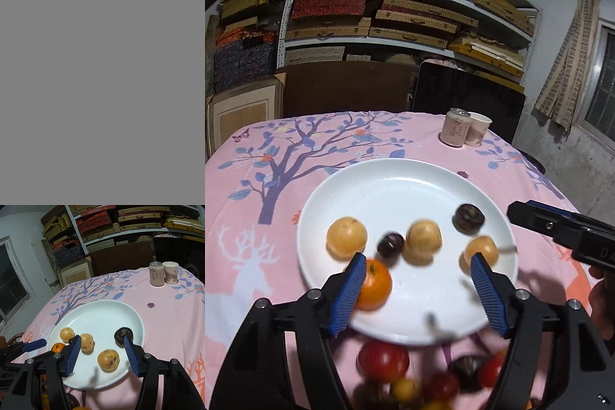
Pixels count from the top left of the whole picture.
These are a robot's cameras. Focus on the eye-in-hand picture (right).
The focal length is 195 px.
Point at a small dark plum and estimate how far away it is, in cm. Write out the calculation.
Location: (391, 244)
Edges: (380, 256), (401, 235)
Span in pixels = √((401 − 380)² + (256 − 235)²) = 30 px
Real span ≈ 2.8 cm
Depth = focal length × real span / span in pixels = 195 × 2.8 / 30 = 18.2 cm
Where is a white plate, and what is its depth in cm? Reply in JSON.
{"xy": [408, 189], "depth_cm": 29.4}
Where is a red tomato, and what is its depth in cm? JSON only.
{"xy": [383, 360], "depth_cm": 10.6}
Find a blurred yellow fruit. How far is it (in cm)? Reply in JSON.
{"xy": [424, 238], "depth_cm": 18.8}
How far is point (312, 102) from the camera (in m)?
0.958
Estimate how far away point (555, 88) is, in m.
1.023
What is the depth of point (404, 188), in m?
0.294
